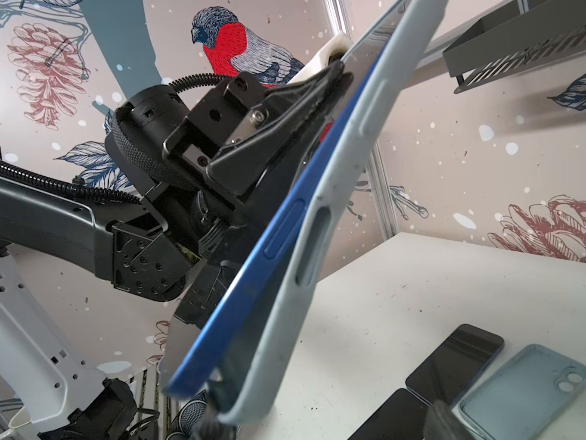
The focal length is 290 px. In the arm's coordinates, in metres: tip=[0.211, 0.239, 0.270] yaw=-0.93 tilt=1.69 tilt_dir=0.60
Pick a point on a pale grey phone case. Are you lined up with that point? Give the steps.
Pale grey phone case: pixel (336, 210)
Going straight down, the gripper lands at: (328, 415)
Gap right in the picture ~ 0.020 m
Gap up in the picture ~ 0.010 m
Picture right, in the arm's axes = (cos(yaw), sin(yaw)) = (cos(-0.93), sin(-0.93)) = (0.598, -0.802)
Picture up, in the arm's axes = (-sin(yaw), cos(yaw)) = (0.802, 0.598)
Move = gap right * picture right + gap up * picture up = 0.020 * (0.598, -0.802) + 0.010 * (0.802, 0.598) = (0.020, -0.010) m
New position = tip + move = (0.211, 0.239) + (0.020, -0.010) = (0.231, 0.229) m
Distance to move = sqrt(0.020**2 + (-0.010)**2) = 0.022 m
Lined up (within 0.02 m)? 0.022 >= 0.02, so no
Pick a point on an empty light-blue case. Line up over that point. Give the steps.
Empty light-blue case: pixel (524, 399)
Going straight down, the gripper lands at: (328, 415)
Gap right in the picture ~ 0.169 m
Gap up in the picture ~ 0.197 m
Picture right, in the arm's axes = (cos(yaw), sin(yaw)) = (cos(-0.93), sin(-0.93)) = (0.598, -0.802)
Picture up, in the arm's axes = (-sin(yaw), cos(yaw)) = (0.802, 0.598)
Move = gap right * picture right + gap up * picture up = 0.169 * (0.598, -0.802) + 0.197 * (0.802, 0.598) = (0.259, -0.018) m
New position = tip + move = (0.211, 0.239) + (0.259, -0.018) = (0.470, 0.221) m
Distance to move = sqrt(0.259**2 + (-0.018)**2) = 0.260 m
Already lined up (within 0.02 m)? 0.260 >= 0.02, so no
